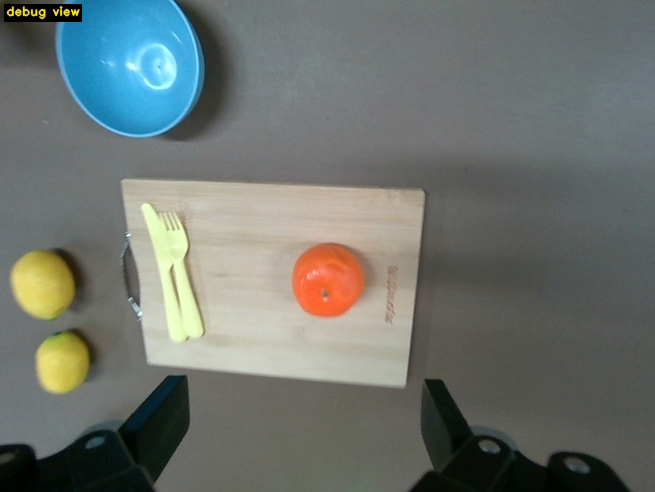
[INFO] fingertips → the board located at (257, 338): 33.0 cm
